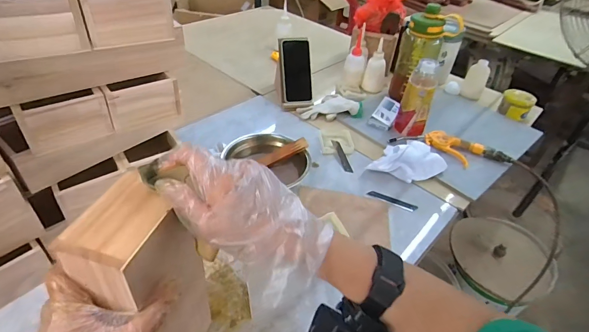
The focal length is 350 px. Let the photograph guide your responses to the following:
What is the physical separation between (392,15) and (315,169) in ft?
1.929

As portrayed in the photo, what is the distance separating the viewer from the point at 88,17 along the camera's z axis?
39.6 cm

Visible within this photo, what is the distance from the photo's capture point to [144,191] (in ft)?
1.001

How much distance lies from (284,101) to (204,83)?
0.245m

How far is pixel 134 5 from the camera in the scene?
1.360 feet

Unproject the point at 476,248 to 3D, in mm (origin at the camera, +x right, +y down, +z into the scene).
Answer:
(632, 285, 1230)

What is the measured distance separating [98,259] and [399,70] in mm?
917

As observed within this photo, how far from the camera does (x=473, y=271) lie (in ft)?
3.835

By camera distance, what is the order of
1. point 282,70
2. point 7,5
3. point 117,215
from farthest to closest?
point 282,70, point 7,5, point 117,215

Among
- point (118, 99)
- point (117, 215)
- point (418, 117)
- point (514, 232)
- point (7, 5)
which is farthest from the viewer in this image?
point (514, 232)

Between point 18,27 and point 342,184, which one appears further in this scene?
point 342,184

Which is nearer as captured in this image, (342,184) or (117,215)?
(117,215)

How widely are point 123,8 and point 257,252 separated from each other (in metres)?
0.340

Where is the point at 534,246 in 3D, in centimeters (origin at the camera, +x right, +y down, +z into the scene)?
(83.4, 27.8, 123.3)

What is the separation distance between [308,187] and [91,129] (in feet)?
1.311

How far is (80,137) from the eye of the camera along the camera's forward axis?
477mm

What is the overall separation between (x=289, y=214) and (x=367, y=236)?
40.5 centimetres

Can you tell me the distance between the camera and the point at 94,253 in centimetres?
25.8

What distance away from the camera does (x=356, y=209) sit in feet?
2.245

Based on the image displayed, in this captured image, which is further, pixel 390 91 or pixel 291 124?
pixel 390 91

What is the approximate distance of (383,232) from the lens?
0.655 meters

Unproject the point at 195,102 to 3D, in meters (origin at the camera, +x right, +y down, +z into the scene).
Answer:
(-0.264, -0.168, 0.921)

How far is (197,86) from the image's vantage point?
0.987m
